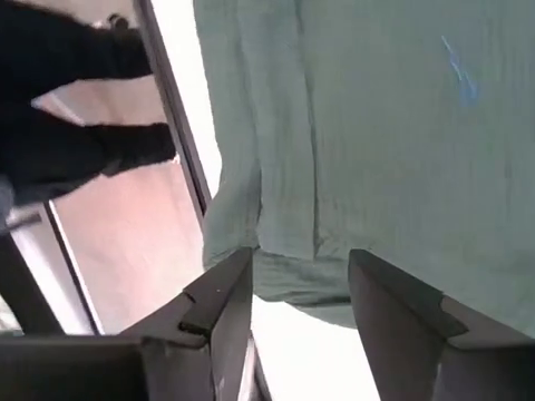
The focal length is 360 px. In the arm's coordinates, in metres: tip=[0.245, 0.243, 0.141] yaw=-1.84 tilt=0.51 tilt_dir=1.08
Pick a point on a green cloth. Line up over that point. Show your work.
Green cloth: pixel (412, 172)
Going straight down, the gripper lands at: (387, 183)
Error right in the picture: about 0.014 m
Error up in the picture: about 0.009 m
Picture right, in the arm's axes = (cos(yaw), sin(yaw)) = (cos(-1.84), sin(-1.84)) = (-0.266, -0.964)
Picture up, in the arm's axes = (-sin(yaw), cos(yaw)) = (0.964, -0.266)
Move = error right * picture right + error up * picture up = 0.014 * (-0.266, -0.964) + 0.009 * (0.964, -0.266) = (0.005, -0.016) m
New position = tip + move = (0.245, 0.243) + (0.005, -0.016) = (0.250, 0.227) m
Distance to move = sqrt(0.005^2 + (-0.016)^2) = 0.017 m
Lined up already (within 0.02 m)? 0.017 < 0.02, so yes
